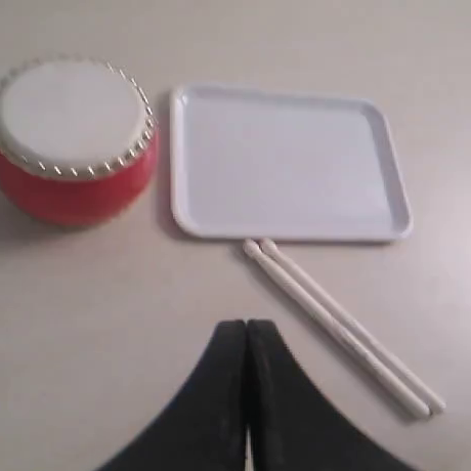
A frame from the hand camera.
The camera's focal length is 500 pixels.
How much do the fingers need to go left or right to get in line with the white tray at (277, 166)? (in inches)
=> 1.5 inches to the right, approximately.
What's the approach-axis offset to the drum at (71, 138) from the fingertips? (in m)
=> About 0.263 meters, forward only.
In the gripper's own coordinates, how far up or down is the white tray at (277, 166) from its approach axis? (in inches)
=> The gripper's vertical error to the white tray at (277, 166), expressed in its own frame, is 2.3 inches down.
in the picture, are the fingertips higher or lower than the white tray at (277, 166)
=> The fingertips are lower in the picture.
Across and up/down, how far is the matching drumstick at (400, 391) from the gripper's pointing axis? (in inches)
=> Shift 5.6 inches to the right and 8.9 inches down.
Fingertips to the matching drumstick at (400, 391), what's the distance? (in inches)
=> That's about 15.0 inches.
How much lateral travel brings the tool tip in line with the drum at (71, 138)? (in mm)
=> Roughly 124 millimeters to the left.
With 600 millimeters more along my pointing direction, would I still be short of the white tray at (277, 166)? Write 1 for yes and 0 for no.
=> 0
